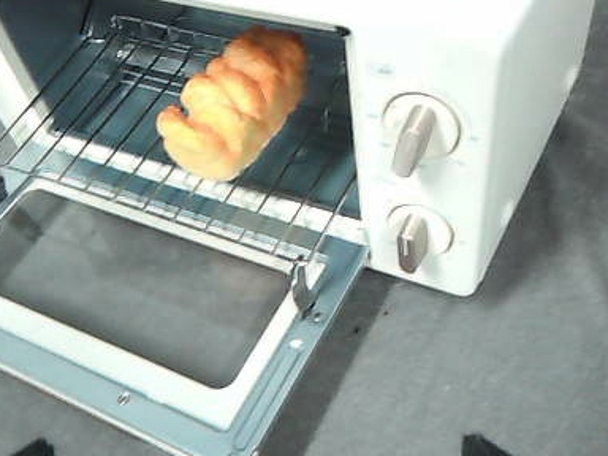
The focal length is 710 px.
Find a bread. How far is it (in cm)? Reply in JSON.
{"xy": [238, 102], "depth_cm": 41.5}
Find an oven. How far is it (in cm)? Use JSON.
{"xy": [165, 298], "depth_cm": 49.6}
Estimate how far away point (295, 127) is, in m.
0.536
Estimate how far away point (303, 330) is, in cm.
41.3
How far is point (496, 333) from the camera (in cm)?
43.2
